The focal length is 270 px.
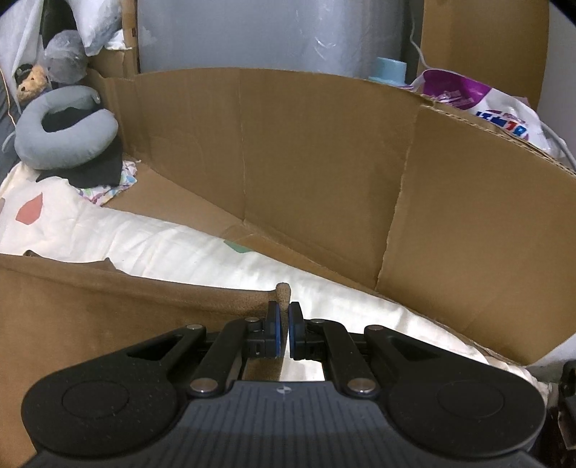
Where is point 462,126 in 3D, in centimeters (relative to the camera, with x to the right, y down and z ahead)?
(11.0, -7.4, 12.8)

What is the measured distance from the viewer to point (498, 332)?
0.197 m

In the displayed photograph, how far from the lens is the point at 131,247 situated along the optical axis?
315 millimetres

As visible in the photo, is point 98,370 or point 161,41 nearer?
point 98,370

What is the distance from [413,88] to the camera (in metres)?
0.199

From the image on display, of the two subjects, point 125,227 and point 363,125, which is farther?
point 125,227

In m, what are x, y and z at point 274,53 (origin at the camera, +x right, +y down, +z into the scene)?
(-0.015, -0.235, 0.266)

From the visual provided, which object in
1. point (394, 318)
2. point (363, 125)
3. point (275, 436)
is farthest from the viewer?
point (394, 318)

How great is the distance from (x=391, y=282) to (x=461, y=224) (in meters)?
0.108

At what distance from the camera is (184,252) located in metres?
0.316

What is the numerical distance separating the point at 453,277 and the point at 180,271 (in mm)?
287

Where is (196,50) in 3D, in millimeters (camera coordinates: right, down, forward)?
(-140, -304, 319)

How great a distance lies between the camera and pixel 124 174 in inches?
18.48

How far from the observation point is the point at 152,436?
0.037m

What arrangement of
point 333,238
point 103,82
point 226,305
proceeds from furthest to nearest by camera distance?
point 103,82, point 333,238, point 226,305

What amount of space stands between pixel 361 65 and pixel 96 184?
506mm

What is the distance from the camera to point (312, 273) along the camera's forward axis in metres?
0.318

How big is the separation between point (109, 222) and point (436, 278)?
1.437ft

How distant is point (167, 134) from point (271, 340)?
1.492ft

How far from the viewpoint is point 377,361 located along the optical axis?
0.241ft

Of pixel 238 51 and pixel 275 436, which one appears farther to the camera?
pixel 238 51

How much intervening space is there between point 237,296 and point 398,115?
0.592 ft

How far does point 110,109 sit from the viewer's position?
46.3 centimetres
